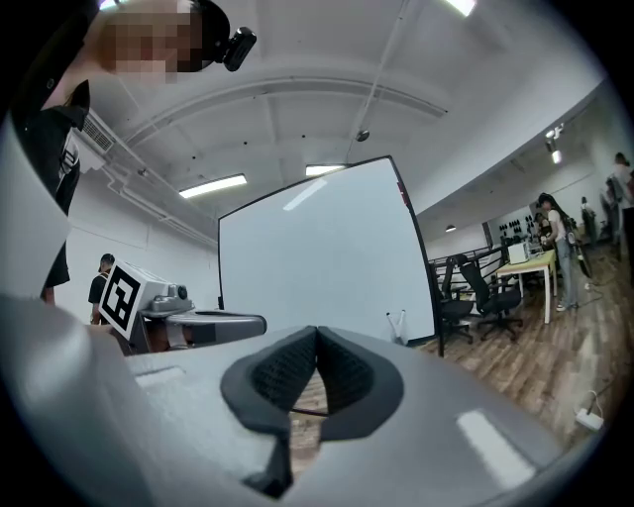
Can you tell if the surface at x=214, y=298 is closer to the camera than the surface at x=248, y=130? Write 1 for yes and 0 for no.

0

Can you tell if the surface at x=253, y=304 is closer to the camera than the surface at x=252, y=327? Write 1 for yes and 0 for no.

0

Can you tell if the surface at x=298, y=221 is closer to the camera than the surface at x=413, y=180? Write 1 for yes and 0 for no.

1

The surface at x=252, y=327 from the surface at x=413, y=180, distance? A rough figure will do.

My estimate is 394 cm.

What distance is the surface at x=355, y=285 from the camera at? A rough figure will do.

Looks like 64 cm.

